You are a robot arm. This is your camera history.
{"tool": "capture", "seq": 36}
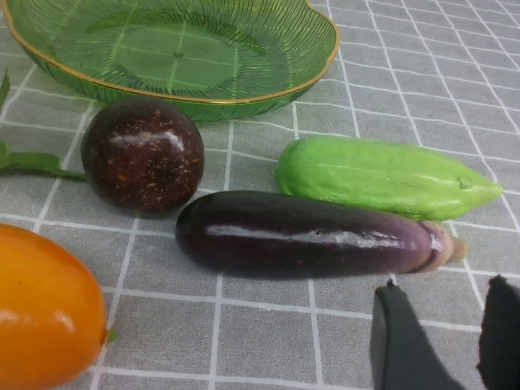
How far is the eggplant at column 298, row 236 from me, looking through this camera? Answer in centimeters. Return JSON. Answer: {"result_cm": 24.0}
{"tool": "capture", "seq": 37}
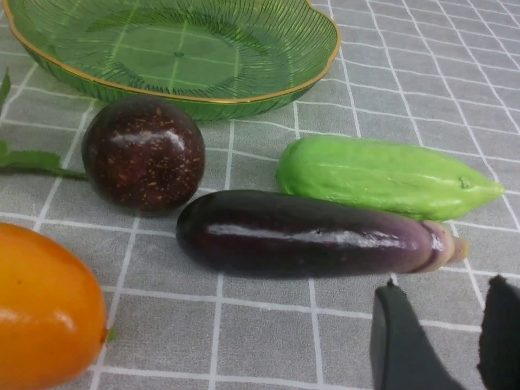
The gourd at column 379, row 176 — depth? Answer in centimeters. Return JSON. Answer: {"result_cm": 27.3}
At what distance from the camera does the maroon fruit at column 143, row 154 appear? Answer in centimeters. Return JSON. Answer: {"result_cm": 23.8}
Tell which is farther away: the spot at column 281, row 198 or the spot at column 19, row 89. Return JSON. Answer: {"result": "spot at column 19, row 89"}
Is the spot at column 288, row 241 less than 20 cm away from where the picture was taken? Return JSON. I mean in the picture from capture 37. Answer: {"result": false}
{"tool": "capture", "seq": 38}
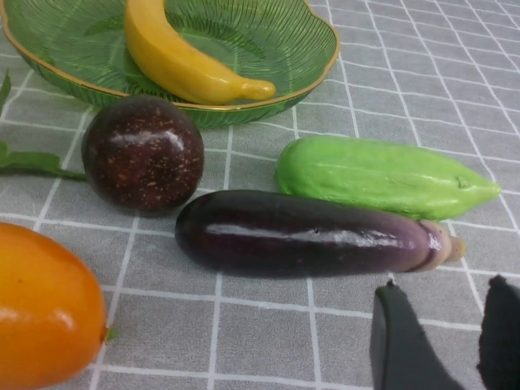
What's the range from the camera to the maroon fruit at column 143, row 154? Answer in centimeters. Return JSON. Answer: {"result_cm": 24.0}
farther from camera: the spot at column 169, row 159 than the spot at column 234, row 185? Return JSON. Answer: {"result": false}
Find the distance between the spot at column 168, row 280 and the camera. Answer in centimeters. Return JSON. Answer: {"result_cm": 24.7}
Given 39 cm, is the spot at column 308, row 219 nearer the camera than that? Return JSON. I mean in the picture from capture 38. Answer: {"result": true}
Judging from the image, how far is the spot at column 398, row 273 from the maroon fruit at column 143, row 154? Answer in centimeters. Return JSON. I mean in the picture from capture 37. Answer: {"result_cm": 15.2}
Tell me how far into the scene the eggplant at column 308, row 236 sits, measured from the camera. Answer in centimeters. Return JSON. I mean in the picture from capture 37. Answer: {"result_cm": 24.1}
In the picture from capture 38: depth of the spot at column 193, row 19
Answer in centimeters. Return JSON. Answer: {"result_cm": 45.3}
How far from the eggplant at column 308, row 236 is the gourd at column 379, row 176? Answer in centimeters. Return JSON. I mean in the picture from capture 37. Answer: {"result_cm": 6.1}
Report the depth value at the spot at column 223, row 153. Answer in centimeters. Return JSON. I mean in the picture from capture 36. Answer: {"result_cm": 32.7}
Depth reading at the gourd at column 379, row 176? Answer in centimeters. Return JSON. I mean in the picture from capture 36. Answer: {"result_cm": 27.3}
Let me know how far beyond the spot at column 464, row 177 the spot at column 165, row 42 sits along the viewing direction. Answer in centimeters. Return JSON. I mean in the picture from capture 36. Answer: {"result_cm": 13.1}
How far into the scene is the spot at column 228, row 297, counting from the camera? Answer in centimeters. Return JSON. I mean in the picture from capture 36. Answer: {"result_cm": 24.5}
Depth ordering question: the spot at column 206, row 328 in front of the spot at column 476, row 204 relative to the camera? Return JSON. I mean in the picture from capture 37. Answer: {"result": true}
